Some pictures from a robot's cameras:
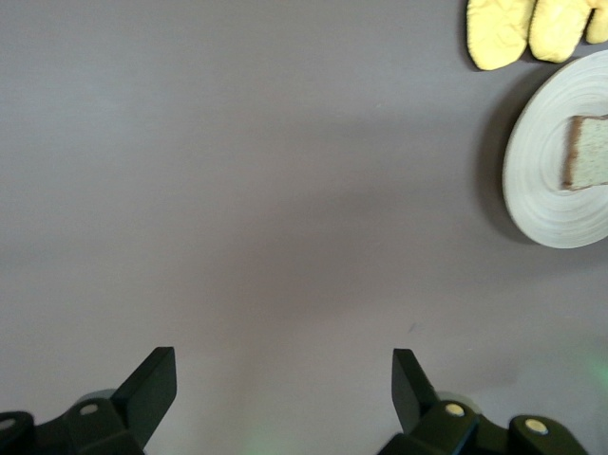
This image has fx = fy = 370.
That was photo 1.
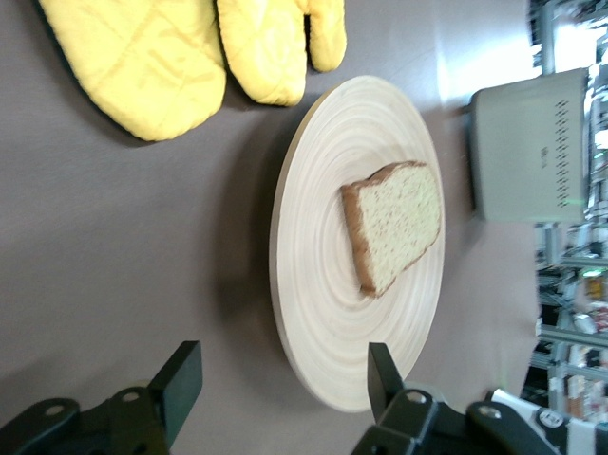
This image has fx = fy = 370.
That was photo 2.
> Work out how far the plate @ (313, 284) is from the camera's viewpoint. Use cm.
30.4 cm.
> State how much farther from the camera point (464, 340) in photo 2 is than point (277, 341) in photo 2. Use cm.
37.6 cm.
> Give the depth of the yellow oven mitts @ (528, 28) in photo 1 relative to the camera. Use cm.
50.7 cm.
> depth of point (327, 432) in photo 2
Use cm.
35.4 cm.
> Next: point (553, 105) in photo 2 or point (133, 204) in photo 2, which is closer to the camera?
Point (133, 204) in photo 2.
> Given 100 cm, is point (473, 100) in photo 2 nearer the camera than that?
Yes.
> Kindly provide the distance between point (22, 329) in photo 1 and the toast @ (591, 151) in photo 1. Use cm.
87.7 cm.
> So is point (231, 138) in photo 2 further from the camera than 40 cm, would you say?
No.
